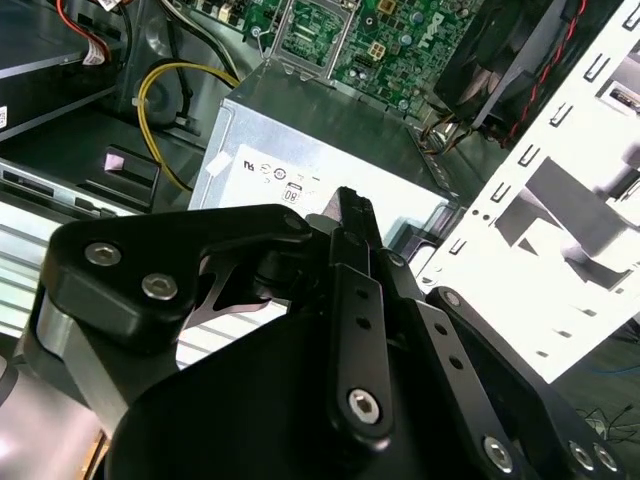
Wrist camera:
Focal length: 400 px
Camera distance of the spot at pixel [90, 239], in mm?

77 mm.

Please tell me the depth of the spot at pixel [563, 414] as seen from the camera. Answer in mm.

85 mm.

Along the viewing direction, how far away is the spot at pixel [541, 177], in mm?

345 mm.

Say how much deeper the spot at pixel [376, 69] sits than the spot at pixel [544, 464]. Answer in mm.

241 mm.

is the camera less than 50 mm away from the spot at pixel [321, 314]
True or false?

False.

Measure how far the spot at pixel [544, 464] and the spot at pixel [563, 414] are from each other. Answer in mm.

14 mm.

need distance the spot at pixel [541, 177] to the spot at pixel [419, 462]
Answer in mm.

343 mm.

